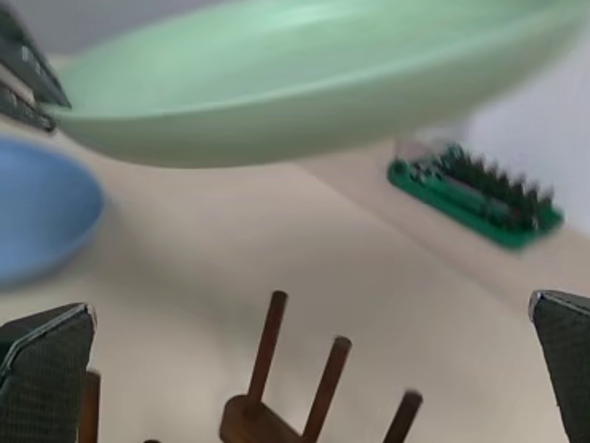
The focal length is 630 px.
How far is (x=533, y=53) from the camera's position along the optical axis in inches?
6.49

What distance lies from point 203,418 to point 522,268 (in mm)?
346

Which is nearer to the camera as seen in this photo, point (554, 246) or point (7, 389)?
point (7, 389)

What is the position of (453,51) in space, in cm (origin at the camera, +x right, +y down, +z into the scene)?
(3.7, -4.0, 15.6)

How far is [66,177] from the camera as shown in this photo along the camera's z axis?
1.625 feet

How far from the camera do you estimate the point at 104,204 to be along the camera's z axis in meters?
0.45

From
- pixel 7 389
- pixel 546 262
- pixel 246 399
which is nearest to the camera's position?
pixel 7 389

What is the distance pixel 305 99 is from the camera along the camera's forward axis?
14.9 cm

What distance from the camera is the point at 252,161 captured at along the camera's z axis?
16.5cm

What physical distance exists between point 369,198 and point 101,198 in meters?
0.26

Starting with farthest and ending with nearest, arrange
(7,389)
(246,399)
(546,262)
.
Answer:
1. (546,262)
2. (246,399)
3. (7,389)

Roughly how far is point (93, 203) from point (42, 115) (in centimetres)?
29.5

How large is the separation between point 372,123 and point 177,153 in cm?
5.1

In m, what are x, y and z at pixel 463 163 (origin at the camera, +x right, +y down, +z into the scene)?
(0.179, -0.061, 0.692)

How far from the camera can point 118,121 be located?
163 mm

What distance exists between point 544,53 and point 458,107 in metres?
0.03

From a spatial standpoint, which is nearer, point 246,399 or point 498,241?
point 246,399

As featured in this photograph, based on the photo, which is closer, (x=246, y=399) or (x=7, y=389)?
(x=7, y=389)

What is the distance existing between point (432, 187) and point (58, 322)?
0.58m

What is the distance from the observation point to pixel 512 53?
0.16m

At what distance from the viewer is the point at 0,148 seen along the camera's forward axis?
1.626ft

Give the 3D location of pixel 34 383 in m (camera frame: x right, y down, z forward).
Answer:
(-0.032, 0.020, 0.073)

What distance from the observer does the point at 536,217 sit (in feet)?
2.05
